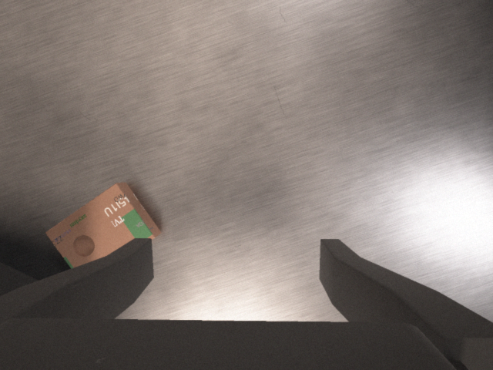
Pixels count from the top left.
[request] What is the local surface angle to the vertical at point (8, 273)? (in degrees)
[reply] 0
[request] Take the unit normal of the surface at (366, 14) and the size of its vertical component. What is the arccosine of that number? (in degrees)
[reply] 0
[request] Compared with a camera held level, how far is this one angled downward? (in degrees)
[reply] 88
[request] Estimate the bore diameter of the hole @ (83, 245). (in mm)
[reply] 17
